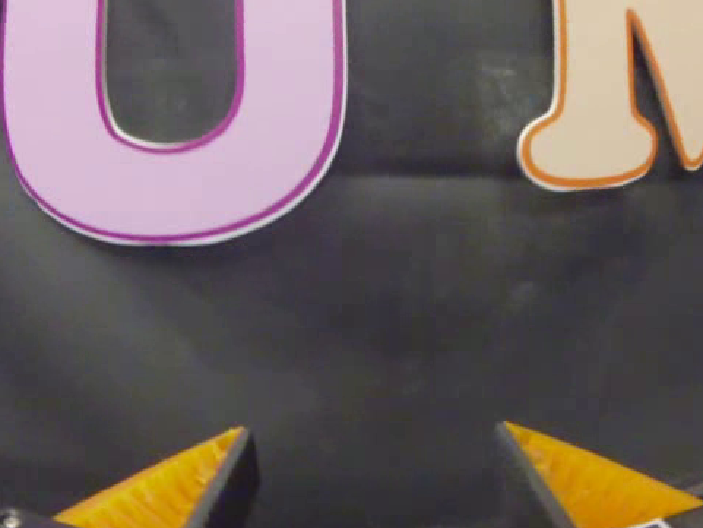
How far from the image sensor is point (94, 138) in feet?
0.91

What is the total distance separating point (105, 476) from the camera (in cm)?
36.7

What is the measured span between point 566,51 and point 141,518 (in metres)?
0.32

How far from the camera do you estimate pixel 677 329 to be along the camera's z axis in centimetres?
33.4

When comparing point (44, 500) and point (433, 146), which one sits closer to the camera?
point (433, 146)

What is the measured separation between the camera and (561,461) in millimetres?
116

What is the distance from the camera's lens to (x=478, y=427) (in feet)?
1.16

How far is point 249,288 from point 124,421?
18.2cm

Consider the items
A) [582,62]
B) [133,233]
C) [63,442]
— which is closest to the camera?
[582,62]

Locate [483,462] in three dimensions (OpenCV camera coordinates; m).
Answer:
(0.109, 0.195, 0.364)

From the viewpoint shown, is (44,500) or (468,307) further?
(44,500)

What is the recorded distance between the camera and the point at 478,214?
11.63 inches

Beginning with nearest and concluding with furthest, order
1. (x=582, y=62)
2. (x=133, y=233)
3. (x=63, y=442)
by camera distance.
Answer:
1. (x=582, y=62)
2. (x=133, y=233)
3. (x=63, y=442)

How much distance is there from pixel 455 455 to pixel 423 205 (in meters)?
0.24

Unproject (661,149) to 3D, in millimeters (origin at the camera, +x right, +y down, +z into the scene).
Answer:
(219, -91, 280)

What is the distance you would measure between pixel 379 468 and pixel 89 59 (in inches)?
16.29

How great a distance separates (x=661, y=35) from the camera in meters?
0.24

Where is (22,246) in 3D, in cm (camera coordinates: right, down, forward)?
(-25.1, -1.2, 30.4)

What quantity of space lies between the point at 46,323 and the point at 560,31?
43.4 cm

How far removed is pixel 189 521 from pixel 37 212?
302mm

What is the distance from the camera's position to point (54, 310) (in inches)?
12.54

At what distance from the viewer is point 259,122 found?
27.4 cm
